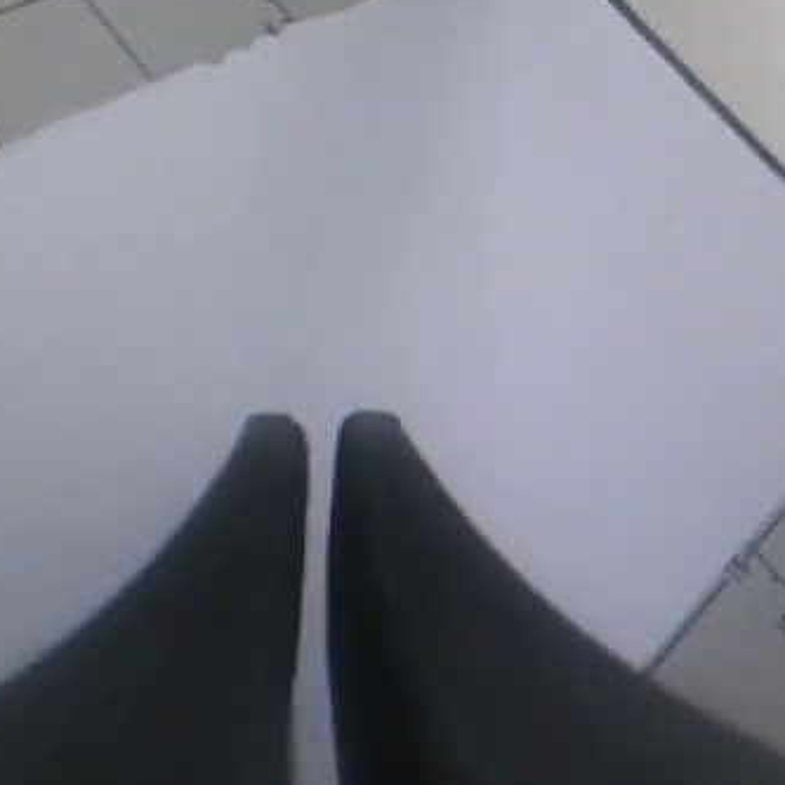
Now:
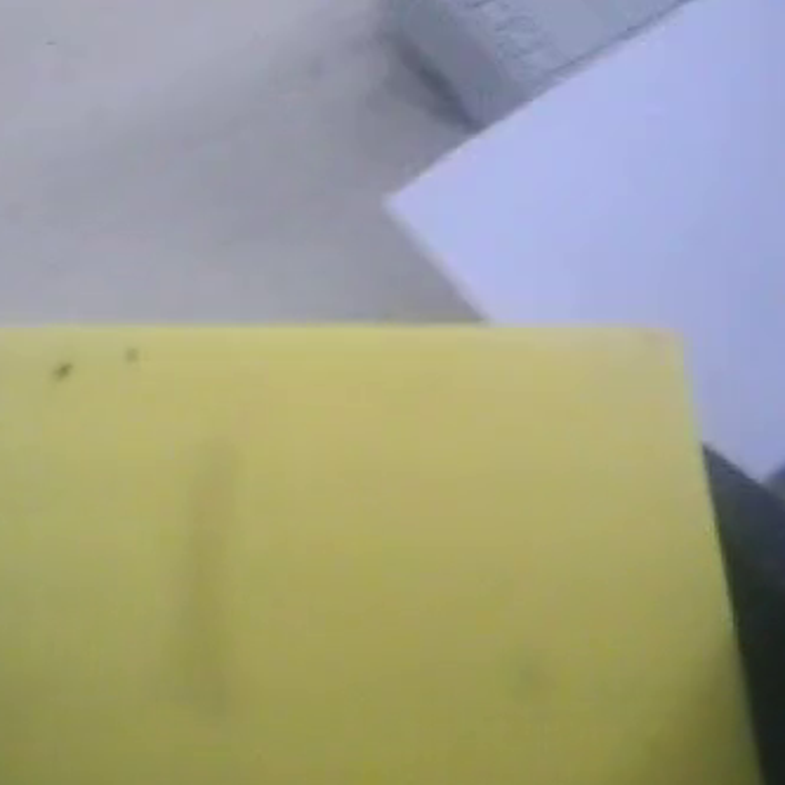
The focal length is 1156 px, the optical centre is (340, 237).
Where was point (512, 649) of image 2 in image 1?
moved
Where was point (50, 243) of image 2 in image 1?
out of view
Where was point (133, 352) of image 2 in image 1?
out of view
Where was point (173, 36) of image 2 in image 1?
out of view
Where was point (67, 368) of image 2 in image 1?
out of view
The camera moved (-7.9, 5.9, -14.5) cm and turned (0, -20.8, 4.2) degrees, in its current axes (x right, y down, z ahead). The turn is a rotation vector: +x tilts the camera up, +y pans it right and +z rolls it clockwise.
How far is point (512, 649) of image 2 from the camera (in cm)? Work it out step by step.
Same point in image 1: it moved, so can't triangulate
Depth ≈ 7.3 cm
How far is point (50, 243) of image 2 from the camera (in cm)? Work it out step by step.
Same point in image 1: out of view, so can't triangulate
Depth ≈ 31.8 cm
